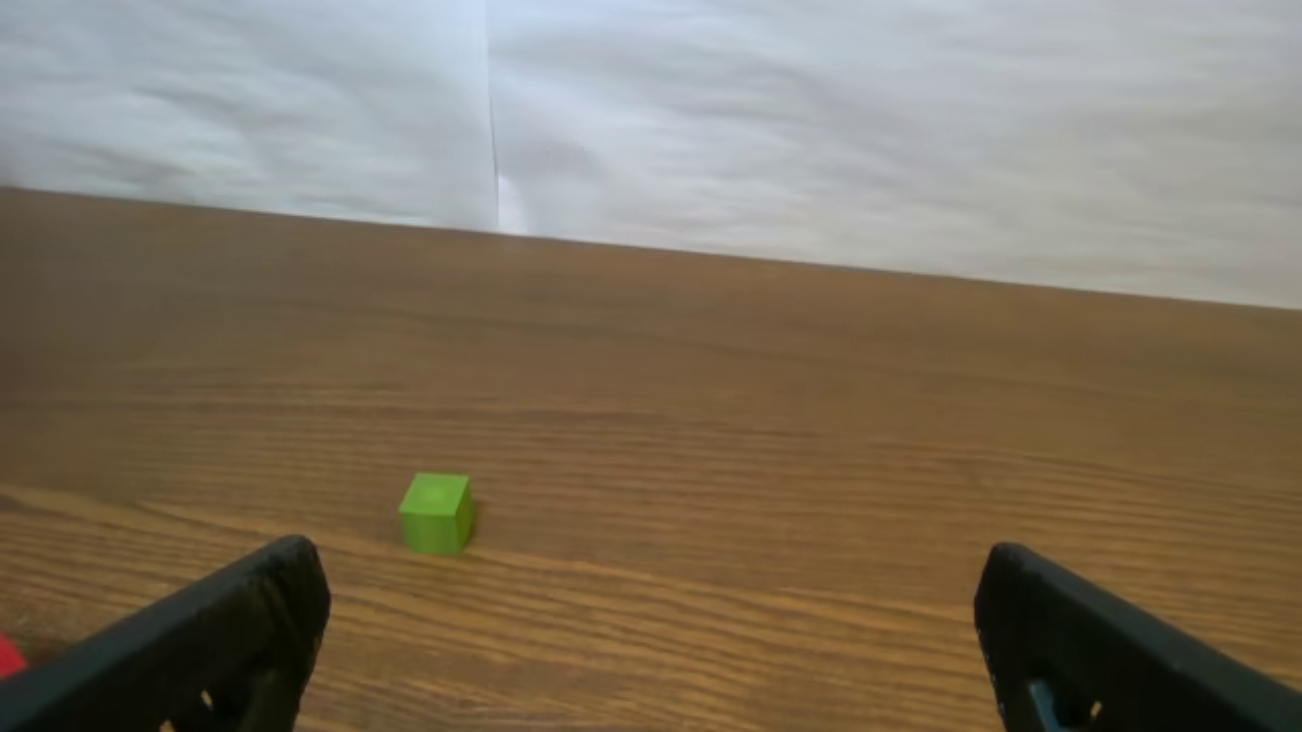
Looking through the camera, the small green plastic cube is about 30.6cm away.
The width across the small green plastic cube works out to 3.2cm.
